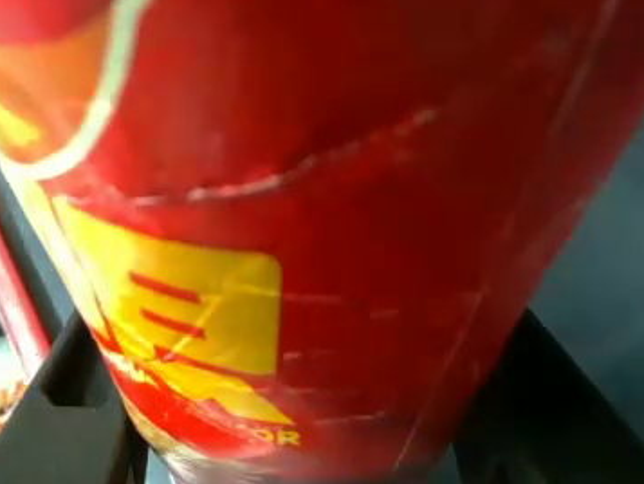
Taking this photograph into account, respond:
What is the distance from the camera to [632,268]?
29.7 centimetres

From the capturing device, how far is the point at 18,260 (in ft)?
0.943

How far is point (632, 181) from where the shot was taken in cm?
32.2

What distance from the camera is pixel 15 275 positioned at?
28.1 centimetres

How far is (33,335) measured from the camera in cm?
26.2

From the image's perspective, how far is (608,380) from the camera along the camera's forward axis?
10.41 inches

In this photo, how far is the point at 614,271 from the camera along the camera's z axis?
11.66 inches
